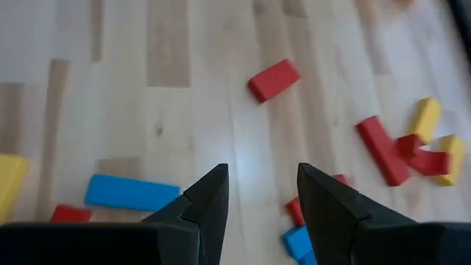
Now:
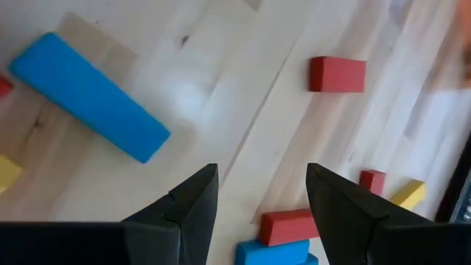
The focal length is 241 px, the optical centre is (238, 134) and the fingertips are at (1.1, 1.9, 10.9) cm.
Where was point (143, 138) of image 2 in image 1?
[163, 198]
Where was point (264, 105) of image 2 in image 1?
[234, 133]
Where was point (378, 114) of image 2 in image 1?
[334, 78]
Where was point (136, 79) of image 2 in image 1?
[144, 169]
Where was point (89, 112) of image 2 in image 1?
[130, 201]
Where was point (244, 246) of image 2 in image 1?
[285, 235]
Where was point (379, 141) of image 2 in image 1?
[353, 95]
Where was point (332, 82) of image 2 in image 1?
[270, 88]
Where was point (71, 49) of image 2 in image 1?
[106, 176]
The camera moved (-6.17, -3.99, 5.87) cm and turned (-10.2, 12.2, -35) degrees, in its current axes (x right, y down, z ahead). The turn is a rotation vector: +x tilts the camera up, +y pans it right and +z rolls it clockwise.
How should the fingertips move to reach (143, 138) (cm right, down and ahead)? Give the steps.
In image 1: (163, 198)
Lens distortion: small
Without the rotation = (163, 198) rotated by (10.2, -12.2, 35) degrees = (93, 85)
Shift in y = 85 - 138 = -53 px
Pixels from centre = 85 - 134 = -49 px
Depth = (focal length * move down - pixels from centre * move ahead) / shift = (241 * (-3.99) - (-49) * 5.87) / (-53) = (-961.59 - (-287.63)) / (-53) = -673.96 / (-53) = 12.7 cm
Right of the camera = (x - centre x) * depth / focal length = (143 - 238) * 12.7 / 241 = -5.0 cm
Down from the camera = (y - centre y) * depth / focal length = (138 - 134) * 12.7 / 241 = 0.2 cm
Offset = (right, down, depth) - fingertips = (-5.0, 0.2, 12.7) - (1.1, 1.9, 10.9) = (-6.1, -1.7, 1.8) cm
Would closing now pinch that exact spot? no
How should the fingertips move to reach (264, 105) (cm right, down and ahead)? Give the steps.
In image 1: (234, 133)
Lens distortion: small
Without the rotation = (234, 133) rotated by (10.2, -12.2, 35) degrees = (199, 74)
Shift in x = 199 - 264 = -65 px
Pixels from centre = 199 - 238 = -39 px
Depth = (focal length * move right - pixels from centre * move ahead) / shift = (241 * (-6.17) - (-39) * 5.87) / (-65) = (-1486.97 - (-228.93)) / (-65) = -1258.04 / (-65) = 19.4 cm
Right of the camera = (x - centre x) * depth / focal length = (264 - 238) * 19.4 / 241 = 2.1 cm
Down from the camera = (y - centre y) * depth / focal length = (105 - 134) * 19.4 / 241 = -2.3 cm
Offset = (right, down, depth) - fingertips = (2.1, -2.3, 19.4) - (1.1, 1.9, 10.9) = (1.0, -4.2, 8.5) cm
Would closing now pinch that exact spot? no
